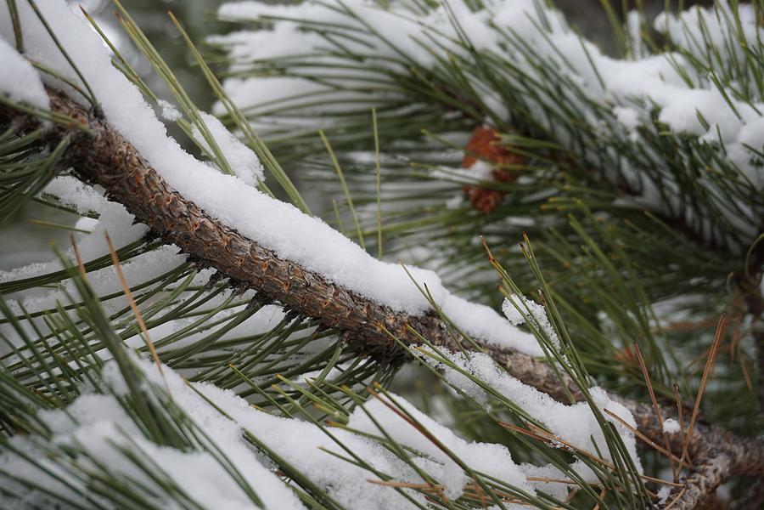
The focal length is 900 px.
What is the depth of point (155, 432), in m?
0.36
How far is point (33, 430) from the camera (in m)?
0.36
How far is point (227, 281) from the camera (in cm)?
44.3
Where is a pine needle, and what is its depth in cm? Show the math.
Position in the image: (703, 382)
Edge pixels: (682, 460), (725, 314)
Size in the image = √((725 - 682)² + (460 - 314)²) = 152 px
Actual size ≈ 7.6 cm
Distance from the camera = focal length × actual size / size in the image = 900 × 7.6 / 152 = 45.0 cm
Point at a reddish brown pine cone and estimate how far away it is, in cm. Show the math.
Position in the image: (491, 155)
Edge pixels: (487, 213), (488, 127)
Size in the image = √((488 - 487)² + (213 - 127)²) = 86 px
Actual size ≈ 6.5 cm
Distance from the camera = focal length × actual size / size in the image = 900 × 6.5 / 86 = 68.0 cm
